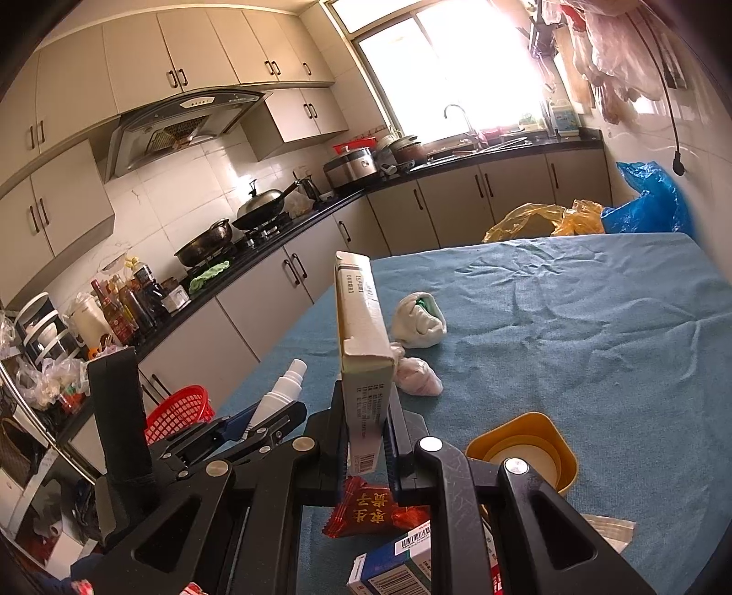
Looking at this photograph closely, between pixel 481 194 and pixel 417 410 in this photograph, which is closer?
pixel 417 410

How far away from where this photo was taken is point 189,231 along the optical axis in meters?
1.290

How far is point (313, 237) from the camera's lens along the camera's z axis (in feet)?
4.323

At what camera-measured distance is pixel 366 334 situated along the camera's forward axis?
76mm

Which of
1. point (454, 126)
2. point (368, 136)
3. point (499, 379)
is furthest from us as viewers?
point (368, 136)

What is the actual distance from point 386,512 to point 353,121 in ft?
7.831

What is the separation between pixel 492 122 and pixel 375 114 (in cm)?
88.0

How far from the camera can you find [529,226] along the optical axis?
0.804 m

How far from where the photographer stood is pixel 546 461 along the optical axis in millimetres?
140

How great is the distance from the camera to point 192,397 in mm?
437

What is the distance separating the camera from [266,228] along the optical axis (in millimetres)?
1364

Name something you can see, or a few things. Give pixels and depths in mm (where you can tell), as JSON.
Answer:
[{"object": "yellow cup", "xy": [530, 452], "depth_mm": 152}, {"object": "flat white medicine box", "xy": [364, 339], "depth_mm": 74}, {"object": "red snack wrapper", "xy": [371, 513], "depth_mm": 141}, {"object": "blue box", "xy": [394, 568]}]

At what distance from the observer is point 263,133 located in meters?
1.447

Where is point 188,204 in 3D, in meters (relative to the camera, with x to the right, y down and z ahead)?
(-0.971, -0.628, 1.270)

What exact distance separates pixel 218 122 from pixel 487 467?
1792mm

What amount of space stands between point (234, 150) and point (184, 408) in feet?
5.574

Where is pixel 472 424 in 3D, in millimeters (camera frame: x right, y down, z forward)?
(89, 86, 197)

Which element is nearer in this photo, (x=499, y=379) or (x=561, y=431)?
(x=561, y=431)
